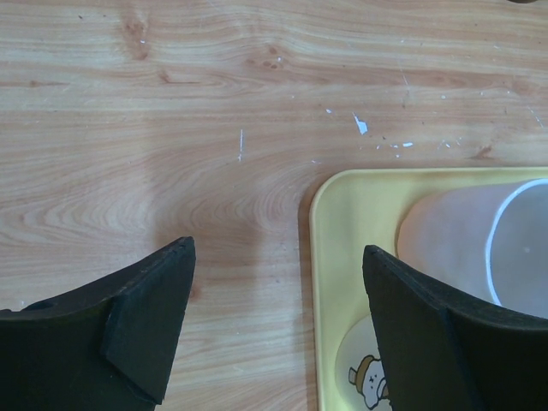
State whether the yellow rectangular tray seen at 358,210 appears left or right of the gripper.
Right
Which way is the white cup seen at 478,239 from the gripper, left or right?
Right
